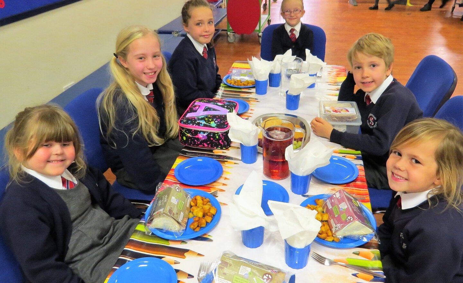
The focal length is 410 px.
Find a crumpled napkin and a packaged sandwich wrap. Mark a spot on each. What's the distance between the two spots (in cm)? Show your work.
Crumpled napkin: at (249, 205), depth ≈ 102.2 cm
Packaged sandwich wrap: at (169, 210), depth ≈ 108.1 cm
Offset in the image plane ≈ 20.7 cm
Depth offset = 108.1 - 102.2 = 5.9 cm
Total distance = √(offset in the image plane² + depth offset²) = √(20.7² + 5.9²) = 21.5 cm
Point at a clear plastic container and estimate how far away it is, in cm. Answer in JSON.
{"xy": [341, 115], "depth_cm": 154.7}
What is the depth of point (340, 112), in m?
1.559
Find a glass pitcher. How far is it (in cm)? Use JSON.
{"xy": [276, 146], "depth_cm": 125.3}
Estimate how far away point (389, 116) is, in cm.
149.7
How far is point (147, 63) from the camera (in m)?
1.647
